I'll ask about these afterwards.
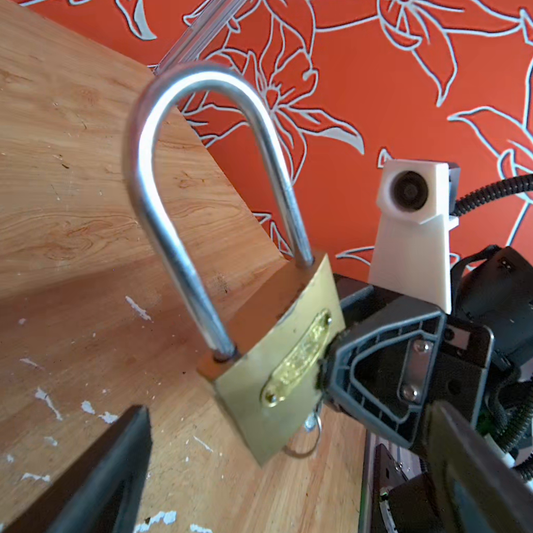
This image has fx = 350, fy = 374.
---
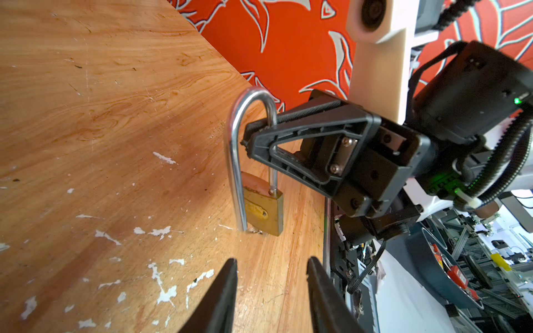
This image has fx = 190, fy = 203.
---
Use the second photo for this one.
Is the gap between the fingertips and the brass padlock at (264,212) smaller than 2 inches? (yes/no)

no

